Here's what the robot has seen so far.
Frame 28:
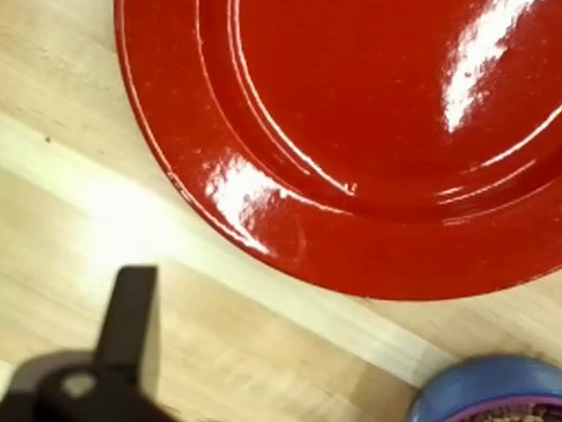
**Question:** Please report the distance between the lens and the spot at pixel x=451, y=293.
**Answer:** 40.3 centimetres

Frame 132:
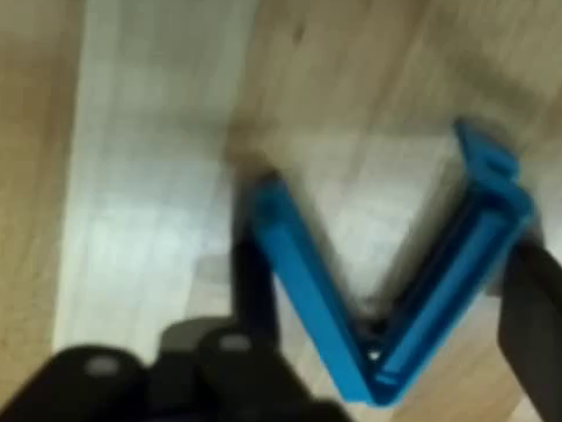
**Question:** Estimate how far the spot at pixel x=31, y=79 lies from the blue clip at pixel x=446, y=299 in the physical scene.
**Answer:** 8.6 centimetres

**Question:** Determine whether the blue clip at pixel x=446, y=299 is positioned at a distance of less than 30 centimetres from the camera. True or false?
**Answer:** true

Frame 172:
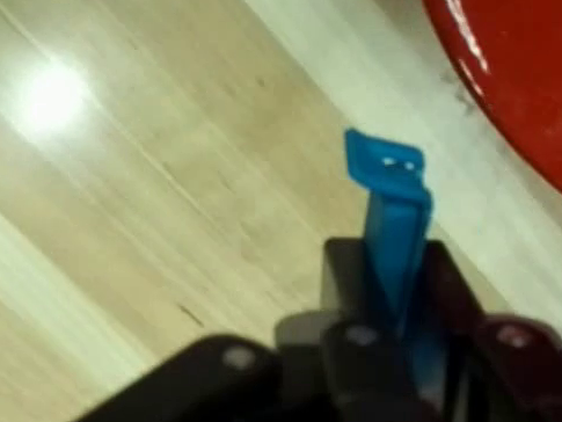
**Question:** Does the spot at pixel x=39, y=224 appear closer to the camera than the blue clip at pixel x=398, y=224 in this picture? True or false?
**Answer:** false

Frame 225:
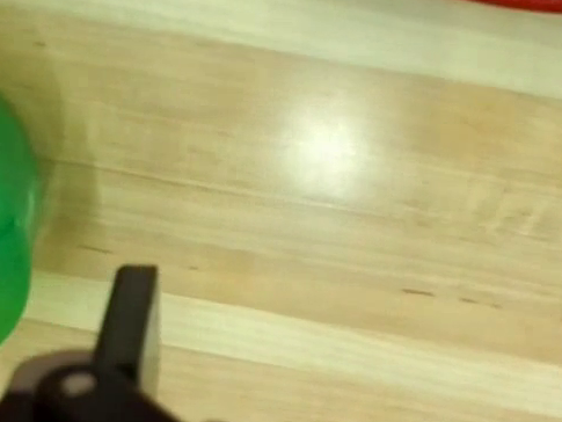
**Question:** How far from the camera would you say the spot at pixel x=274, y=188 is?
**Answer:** 29.6 centimetres

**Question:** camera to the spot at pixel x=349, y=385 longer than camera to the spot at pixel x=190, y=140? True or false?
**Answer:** true

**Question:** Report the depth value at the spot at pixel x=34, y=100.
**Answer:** 28.6 centimetres

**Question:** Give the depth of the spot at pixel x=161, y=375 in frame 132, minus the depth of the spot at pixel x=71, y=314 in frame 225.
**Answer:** -21.7 centimetres

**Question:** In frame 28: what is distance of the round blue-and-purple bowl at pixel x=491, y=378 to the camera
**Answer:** 41.7 centimetres

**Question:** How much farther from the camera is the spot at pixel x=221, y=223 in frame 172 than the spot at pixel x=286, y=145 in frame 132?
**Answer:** 11.5 centimetres

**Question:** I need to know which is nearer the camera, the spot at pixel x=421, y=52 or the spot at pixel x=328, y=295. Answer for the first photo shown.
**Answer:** the spot at pixel x=421, y=52

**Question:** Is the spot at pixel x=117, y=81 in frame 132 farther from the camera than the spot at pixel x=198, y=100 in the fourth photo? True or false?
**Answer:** false

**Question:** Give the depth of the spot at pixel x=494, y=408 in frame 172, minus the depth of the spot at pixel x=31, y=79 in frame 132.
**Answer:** -2.3 centimetres

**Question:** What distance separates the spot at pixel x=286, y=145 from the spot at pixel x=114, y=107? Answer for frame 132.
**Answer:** 3.1 centimetres

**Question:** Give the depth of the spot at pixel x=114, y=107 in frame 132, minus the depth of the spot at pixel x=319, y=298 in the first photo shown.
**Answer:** -28.8 centimetres

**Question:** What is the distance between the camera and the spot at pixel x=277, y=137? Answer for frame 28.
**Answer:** 39.1 centimetres

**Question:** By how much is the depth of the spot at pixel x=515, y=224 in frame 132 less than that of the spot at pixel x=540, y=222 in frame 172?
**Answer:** 10.5 centimetres

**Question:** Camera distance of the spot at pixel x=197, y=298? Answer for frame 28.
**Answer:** 43.6 centimetres

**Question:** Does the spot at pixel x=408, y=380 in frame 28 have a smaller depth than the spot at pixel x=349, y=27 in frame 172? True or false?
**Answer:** false

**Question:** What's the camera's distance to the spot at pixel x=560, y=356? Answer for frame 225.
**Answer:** 32.6 centimetres

